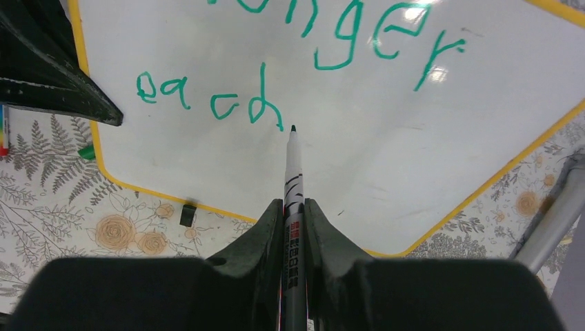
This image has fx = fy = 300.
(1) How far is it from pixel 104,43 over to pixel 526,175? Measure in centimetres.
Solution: 55.4 centimetres
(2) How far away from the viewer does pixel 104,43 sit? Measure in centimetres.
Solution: 20.5 centimetres
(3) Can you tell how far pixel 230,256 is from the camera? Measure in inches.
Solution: 3.1 inches
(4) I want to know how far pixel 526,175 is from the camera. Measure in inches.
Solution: 17.8 inches
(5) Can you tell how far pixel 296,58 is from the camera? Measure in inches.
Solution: 8.0 inches
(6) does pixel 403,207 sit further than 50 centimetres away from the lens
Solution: no
